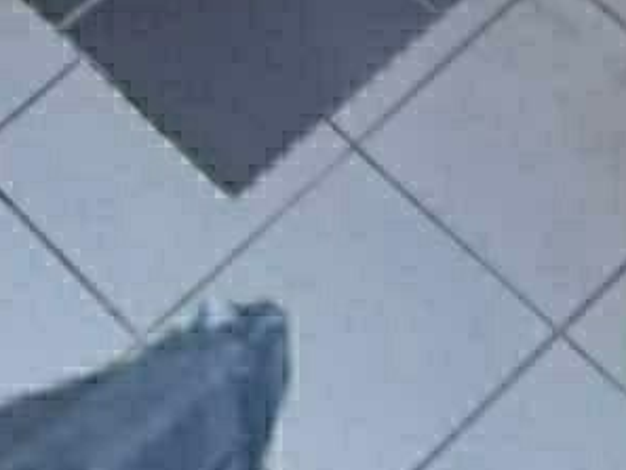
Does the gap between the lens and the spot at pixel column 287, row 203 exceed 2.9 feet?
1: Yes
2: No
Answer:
1
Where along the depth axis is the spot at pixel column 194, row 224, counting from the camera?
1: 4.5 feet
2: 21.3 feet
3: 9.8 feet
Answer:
1
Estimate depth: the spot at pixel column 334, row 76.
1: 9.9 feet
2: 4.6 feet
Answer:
2
